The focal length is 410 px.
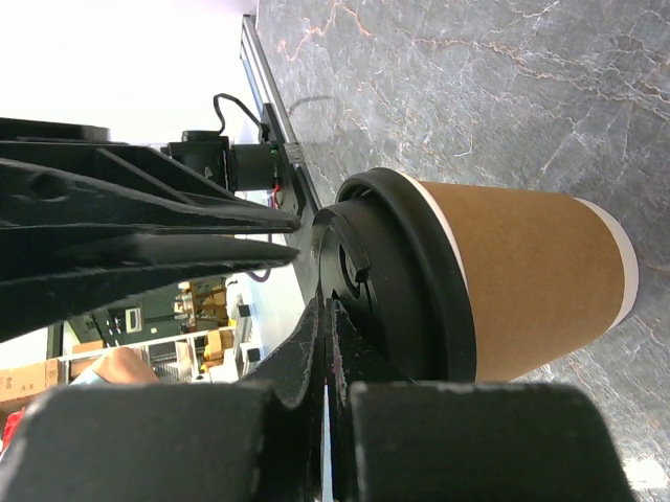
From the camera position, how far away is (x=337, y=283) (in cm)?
13.7

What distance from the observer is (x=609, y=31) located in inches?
5.84

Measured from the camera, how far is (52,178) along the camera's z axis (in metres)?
0.12

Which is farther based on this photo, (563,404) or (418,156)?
(418,156)

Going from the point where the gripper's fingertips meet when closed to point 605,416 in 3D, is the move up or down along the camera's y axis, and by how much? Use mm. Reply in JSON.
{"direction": "down", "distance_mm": 48}

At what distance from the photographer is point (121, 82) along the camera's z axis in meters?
0.72

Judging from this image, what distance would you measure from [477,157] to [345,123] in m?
0.17

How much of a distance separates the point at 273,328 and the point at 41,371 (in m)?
3.53

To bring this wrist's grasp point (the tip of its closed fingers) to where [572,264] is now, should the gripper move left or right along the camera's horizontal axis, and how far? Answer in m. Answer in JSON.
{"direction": "right", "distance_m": 0.077}

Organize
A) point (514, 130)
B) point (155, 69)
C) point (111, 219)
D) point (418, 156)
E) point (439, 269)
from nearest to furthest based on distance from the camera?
point (439, 269), point (111, 219), point (514, 130), point (418, 156), point (155, 69)

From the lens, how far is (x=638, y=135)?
0.472 ft

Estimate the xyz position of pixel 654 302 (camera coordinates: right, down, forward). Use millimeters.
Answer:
(115, 18, 145)

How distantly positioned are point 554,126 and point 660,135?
0.140ft

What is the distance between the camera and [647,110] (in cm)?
14.0

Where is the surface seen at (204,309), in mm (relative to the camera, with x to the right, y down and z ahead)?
(-1648, 733, 5251)

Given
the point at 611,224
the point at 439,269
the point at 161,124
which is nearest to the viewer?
the point at 439,269

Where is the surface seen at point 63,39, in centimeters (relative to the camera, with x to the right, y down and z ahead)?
(-42.1, -33.3, 63.2)

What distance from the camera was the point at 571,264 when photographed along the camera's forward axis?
0.416 feet

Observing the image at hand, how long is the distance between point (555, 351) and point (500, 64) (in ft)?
0.46

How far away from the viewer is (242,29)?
707mm

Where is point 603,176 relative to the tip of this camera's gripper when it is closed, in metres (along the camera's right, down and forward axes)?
(0.107, -0.050, 0.008)

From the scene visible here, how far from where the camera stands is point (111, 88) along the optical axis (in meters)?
0.72

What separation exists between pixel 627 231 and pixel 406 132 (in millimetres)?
159

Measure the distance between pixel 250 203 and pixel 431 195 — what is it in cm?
7.5

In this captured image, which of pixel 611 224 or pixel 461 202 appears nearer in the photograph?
pixel 461 202

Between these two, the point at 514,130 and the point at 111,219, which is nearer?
the point at 111,219

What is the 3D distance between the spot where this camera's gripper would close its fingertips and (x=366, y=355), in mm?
56
